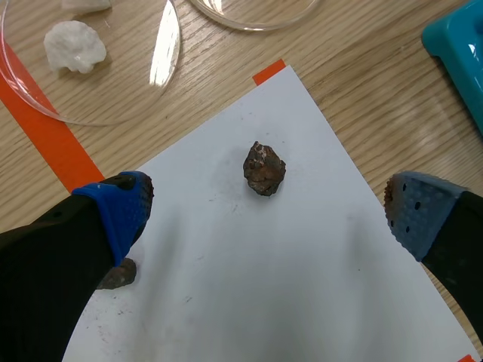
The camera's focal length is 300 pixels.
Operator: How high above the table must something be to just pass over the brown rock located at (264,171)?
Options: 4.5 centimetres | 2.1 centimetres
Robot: 2.1 centimetres
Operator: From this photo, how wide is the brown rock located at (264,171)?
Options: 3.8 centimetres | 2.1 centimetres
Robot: 2.1 centimetres
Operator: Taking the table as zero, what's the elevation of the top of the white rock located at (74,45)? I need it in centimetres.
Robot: 1.6 centimetres
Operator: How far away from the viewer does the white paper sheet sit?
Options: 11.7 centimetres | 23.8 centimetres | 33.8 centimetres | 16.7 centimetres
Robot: 16.7 centimetres
